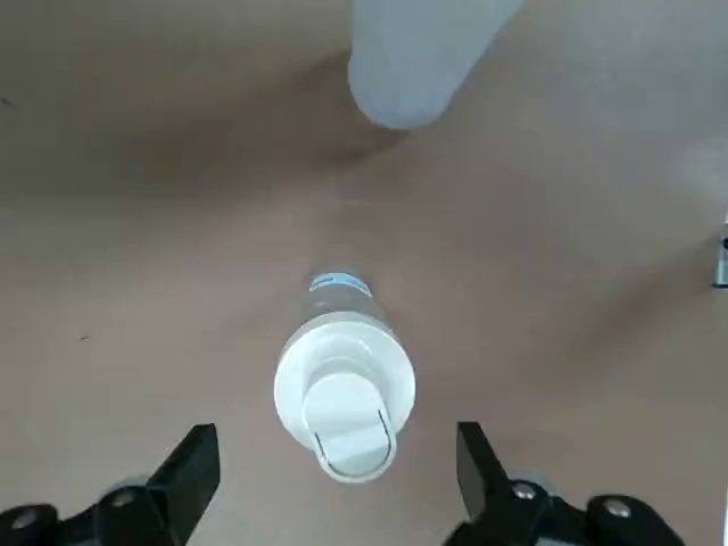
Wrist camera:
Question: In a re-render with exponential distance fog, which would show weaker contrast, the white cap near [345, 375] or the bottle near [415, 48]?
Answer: the bottle

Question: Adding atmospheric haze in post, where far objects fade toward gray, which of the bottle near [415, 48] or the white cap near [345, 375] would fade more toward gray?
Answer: the bottle

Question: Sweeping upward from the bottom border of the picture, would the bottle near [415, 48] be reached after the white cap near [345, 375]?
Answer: yes

